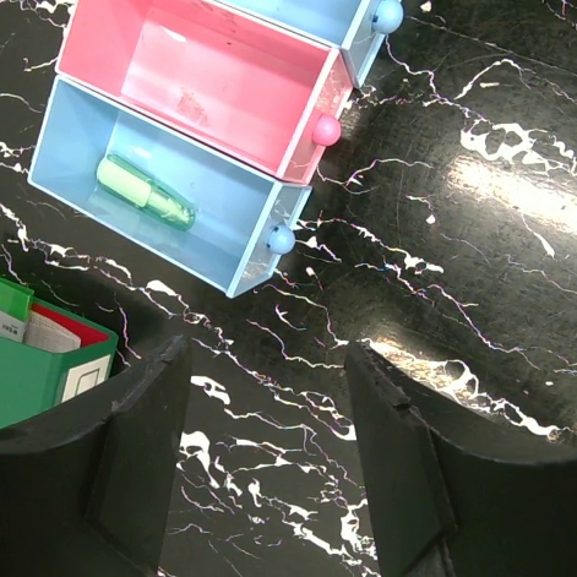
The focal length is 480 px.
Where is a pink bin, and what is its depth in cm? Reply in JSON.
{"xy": [250, 87], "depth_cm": 33.8}
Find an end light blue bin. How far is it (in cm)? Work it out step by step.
Position in the image: (250, 206)
Opposite edges: (39, 140), (288, 250)
Size in the image = sqrt((288 - 39)**2 + (250 - 140)**2) = 272 px
True size ~ 18.2 cm
Depth = focal length * true size / size in the image = 480 * 18.2 / 272 = 32.1 cm
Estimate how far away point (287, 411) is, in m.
0.365
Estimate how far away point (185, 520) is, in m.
0.402
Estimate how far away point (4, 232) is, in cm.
41.8
